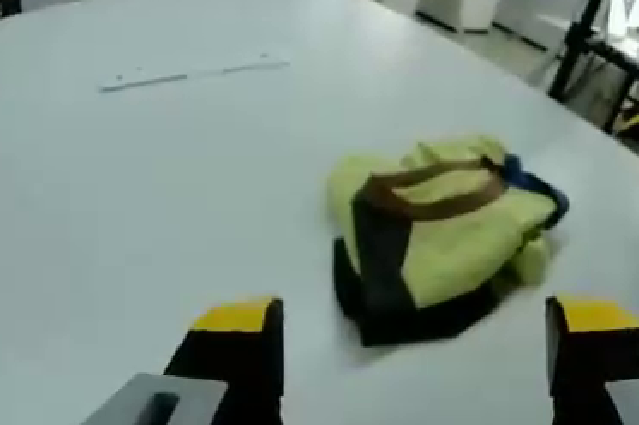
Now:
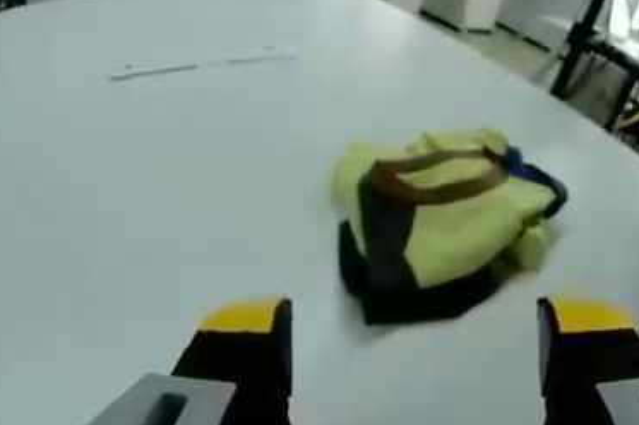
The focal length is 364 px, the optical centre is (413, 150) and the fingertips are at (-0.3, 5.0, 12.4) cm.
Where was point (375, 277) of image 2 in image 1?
[371, 298]
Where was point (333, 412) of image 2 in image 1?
out of view
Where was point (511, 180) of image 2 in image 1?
[510, 191]
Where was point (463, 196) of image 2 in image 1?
[461, 211]
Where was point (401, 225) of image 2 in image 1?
[397, 242]
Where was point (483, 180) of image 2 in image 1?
[482, 193]
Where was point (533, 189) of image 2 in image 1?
[533, 199]
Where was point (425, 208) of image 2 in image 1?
[422, 224]
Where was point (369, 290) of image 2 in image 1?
[365, 312]
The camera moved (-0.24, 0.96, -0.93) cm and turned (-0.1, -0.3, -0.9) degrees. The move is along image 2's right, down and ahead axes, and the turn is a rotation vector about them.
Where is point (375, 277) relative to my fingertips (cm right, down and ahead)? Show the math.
Match in image 1: (371, 298)
Lens distortion: too large to triangulate
Depth ≈ 22.4 cm
Right of the camera ≈ -2.5 cm
Down from the camera ≈ 8.2 cm
Offset = (right, down, depth) - fingertips = (-2.5, 8.2, 22.4) - (-0.3, 5.0, 12.4) = (-2.2, 3.2, 10.0) cm
Is that point where the fingertips would close? no
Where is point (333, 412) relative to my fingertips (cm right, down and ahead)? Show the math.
Match in image 1: out of view, so can't triangulate
Depth ≈ 16.2 cm
Right of the camera ≈ -4.5 cm
Down from the camera ≈ 14.7 cm
Offset = (right, down, depth) - fingertips = (-4.5, 14.7, 16.2) - (-0.3, 5.0, 12.4) = (-4.2, 9.7, 3.8) cm
Is that point where the fingertips would close? no
